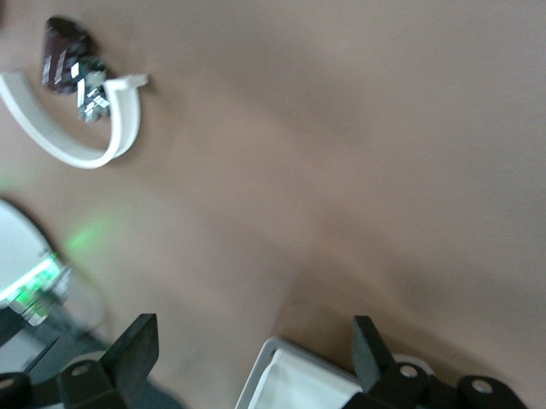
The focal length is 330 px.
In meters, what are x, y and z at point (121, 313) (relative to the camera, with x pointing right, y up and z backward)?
(-0.268, -0.183, -0.571)

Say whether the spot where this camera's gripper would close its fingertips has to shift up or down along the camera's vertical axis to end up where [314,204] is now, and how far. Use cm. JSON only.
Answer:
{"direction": "up", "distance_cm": 6.6}

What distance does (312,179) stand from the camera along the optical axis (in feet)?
0.893

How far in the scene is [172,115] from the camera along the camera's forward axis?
0.963ft

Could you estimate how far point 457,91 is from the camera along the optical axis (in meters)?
0.199

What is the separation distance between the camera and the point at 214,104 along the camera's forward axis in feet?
0.885

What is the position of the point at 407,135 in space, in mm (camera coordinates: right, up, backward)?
(90, 49, -224)

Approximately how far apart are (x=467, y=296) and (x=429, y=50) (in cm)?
19.9

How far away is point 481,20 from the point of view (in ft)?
0.580

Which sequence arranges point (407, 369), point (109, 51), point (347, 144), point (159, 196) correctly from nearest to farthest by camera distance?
point (407, 369)
point (347, 144)
point (109, 51)
point (159, 196)

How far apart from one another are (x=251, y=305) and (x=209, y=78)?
0.267 metres

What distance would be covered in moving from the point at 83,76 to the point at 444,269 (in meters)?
0.348

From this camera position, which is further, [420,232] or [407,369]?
[420,232]

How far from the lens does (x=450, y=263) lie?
10.45 inches

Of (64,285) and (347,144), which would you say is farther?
(64,285)

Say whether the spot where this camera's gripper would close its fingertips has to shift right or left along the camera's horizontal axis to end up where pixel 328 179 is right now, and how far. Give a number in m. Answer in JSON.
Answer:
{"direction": "right", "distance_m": 0.053}

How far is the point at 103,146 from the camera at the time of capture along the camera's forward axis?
35.2 cm

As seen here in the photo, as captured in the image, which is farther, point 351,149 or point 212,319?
point 212,319

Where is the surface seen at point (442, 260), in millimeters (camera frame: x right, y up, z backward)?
(135, -42, -266)

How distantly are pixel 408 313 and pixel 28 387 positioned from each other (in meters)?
0.296

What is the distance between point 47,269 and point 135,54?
0.428 metres

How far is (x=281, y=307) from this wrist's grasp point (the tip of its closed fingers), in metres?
0.226

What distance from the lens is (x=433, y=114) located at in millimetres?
211

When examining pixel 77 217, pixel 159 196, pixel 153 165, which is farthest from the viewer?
pixel 77 217

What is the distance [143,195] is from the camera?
37.1 centimetres

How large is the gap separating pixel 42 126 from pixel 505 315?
485 mm

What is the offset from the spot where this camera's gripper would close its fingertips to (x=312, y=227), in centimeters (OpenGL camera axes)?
(4.4, 4.4, -13.6)
